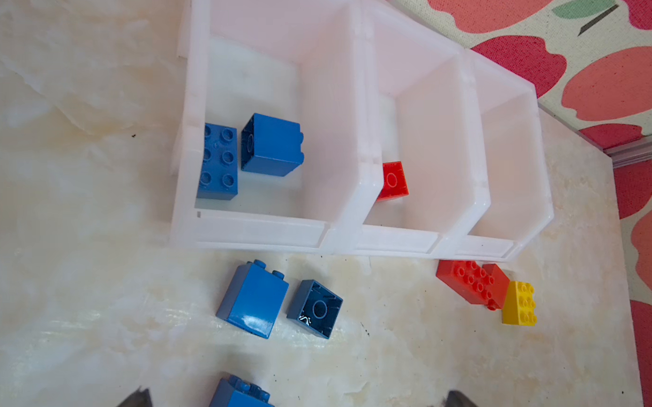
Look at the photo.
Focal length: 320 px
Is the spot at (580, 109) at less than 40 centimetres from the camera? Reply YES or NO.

NO

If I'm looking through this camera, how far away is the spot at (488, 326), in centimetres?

37.4

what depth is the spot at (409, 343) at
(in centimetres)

30.5

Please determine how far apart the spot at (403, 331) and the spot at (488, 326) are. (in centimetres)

13.3

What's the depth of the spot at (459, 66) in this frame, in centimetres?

30.3

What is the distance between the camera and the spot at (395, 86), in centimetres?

34.0

